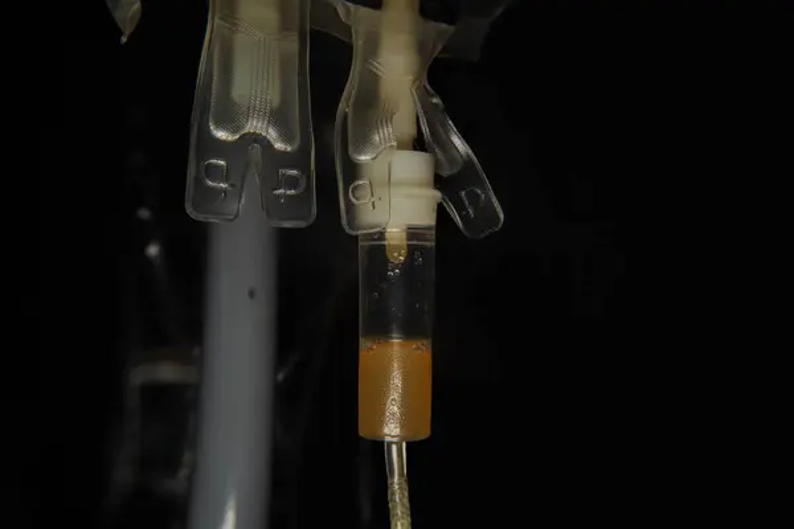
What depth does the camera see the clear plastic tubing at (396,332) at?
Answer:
around 0.316 m
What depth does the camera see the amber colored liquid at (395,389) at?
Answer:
around 0.312 m
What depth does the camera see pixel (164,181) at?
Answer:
around 0.325 m
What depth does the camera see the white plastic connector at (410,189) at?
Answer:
around 0.310 m
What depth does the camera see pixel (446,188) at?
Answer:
around 0.323 m
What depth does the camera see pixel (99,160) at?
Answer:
around 0.318 m
